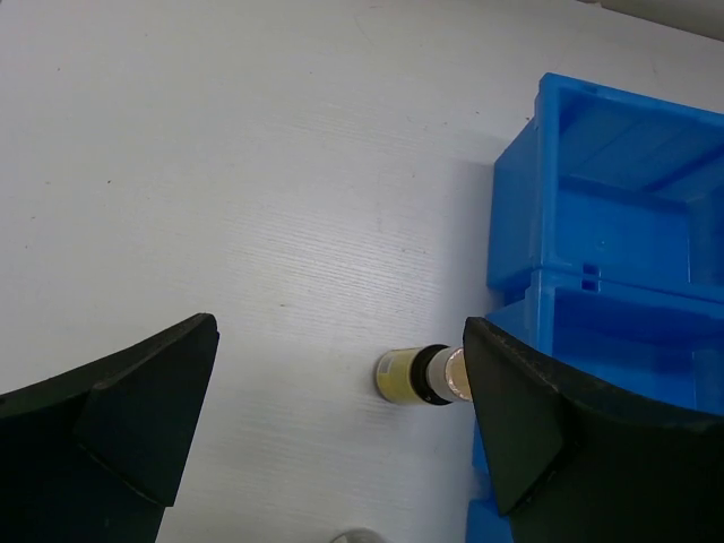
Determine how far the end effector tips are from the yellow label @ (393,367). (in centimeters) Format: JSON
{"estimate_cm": 17.6}
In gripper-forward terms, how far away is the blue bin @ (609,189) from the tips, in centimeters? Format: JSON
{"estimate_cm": 26.3}
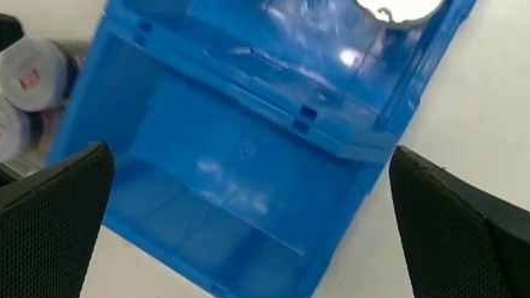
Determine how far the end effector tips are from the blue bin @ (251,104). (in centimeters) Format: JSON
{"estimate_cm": 17.7}
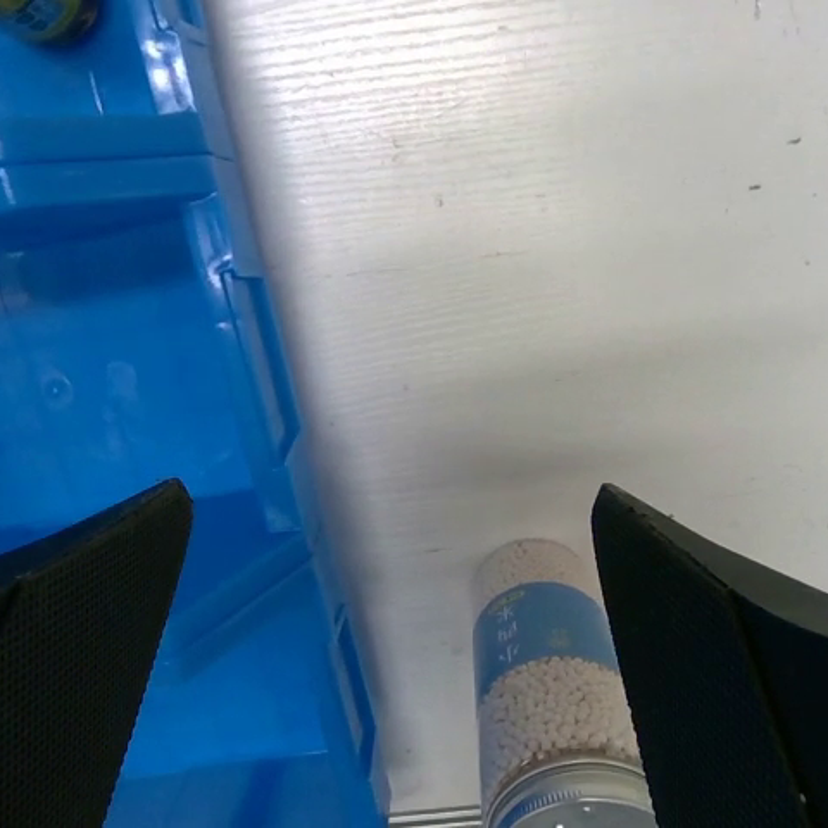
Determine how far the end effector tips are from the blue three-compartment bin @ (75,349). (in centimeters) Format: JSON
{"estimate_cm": 21.7}
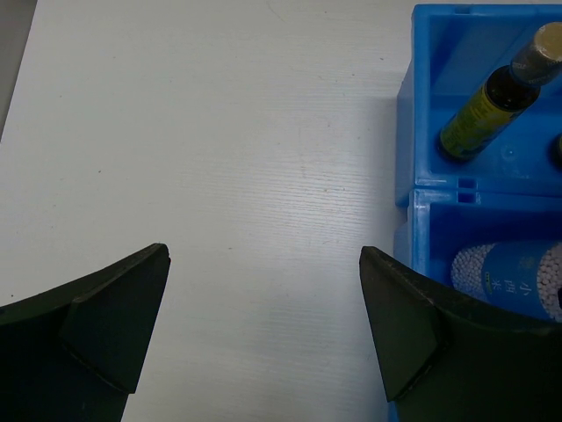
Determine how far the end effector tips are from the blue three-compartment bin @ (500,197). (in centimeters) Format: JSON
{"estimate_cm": 18.5}
